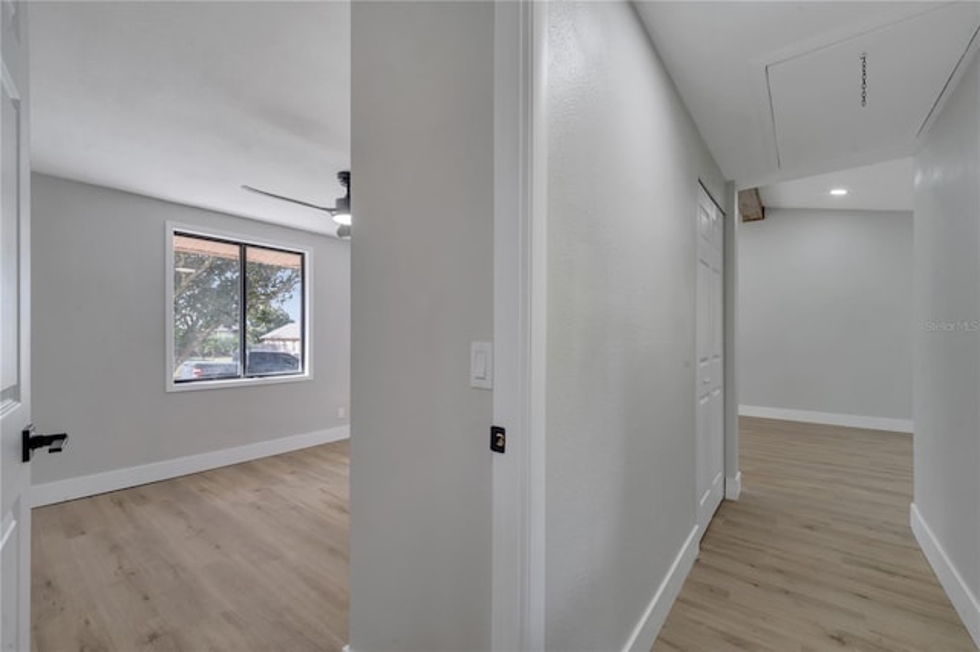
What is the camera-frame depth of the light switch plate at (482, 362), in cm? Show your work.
Edges: (481, 341), (481, 388)
True size across the line of sight ≈ 11.9 cm
Size in pixels = 388 − 341 = 47 px
Focal length ≈ 460 px
Depth = focal length × true size ÷ size in pixels = 460 × 11.9 ÷ 47 = 116.5 cm
